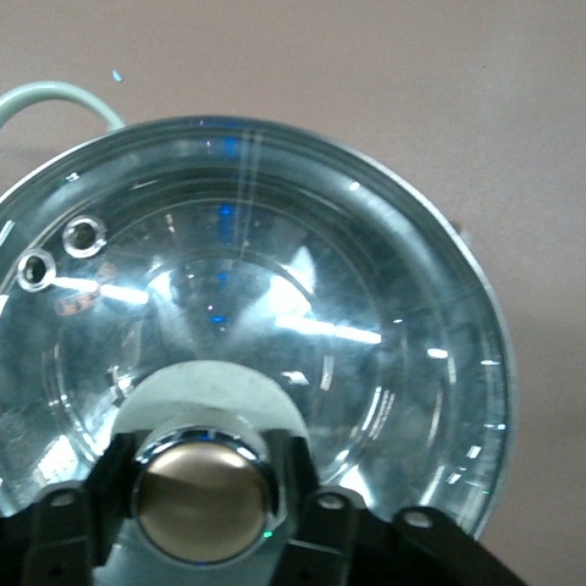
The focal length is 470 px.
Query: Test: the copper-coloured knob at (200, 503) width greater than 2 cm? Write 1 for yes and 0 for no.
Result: 1
